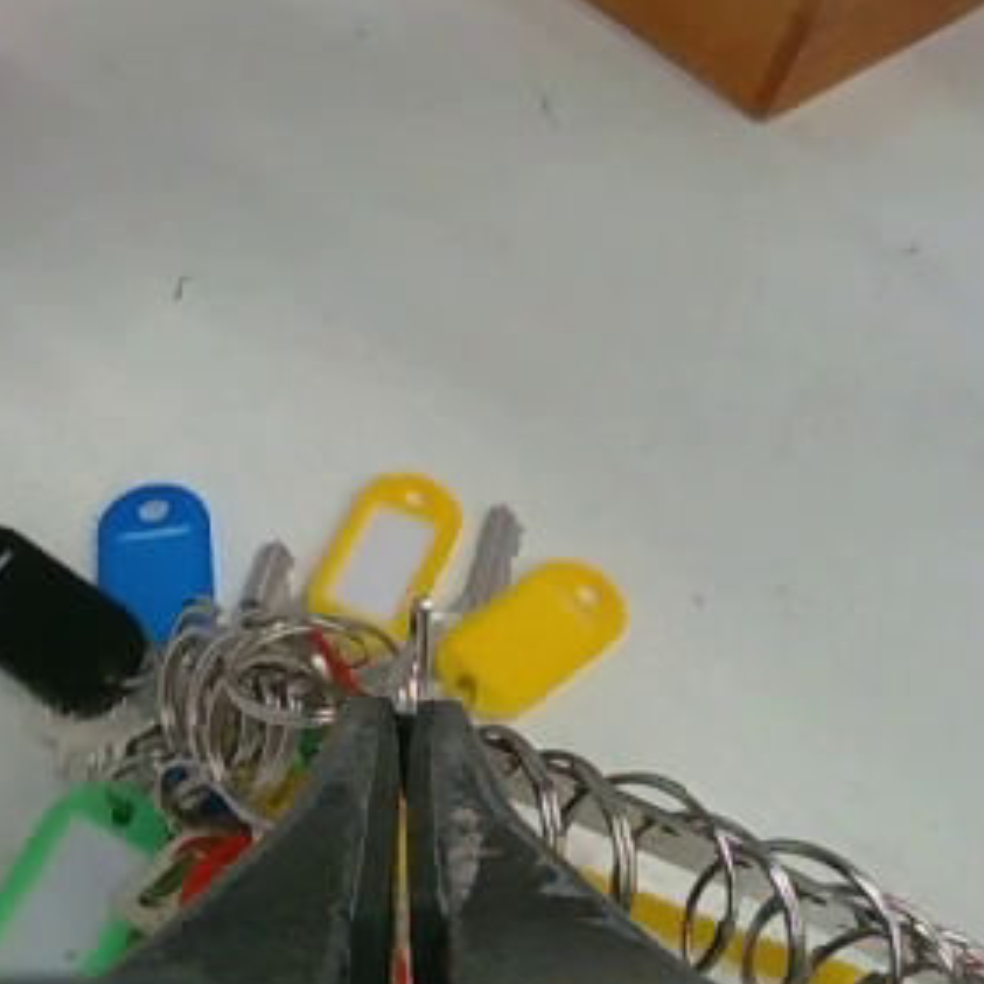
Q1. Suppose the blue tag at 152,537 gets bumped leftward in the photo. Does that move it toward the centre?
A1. no

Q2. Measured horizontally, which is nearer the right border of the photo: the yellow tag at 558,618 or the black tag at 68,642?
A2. the yellow tag

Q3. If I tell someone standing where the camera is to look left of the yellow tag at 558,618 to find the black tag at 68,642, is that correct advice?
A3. yes

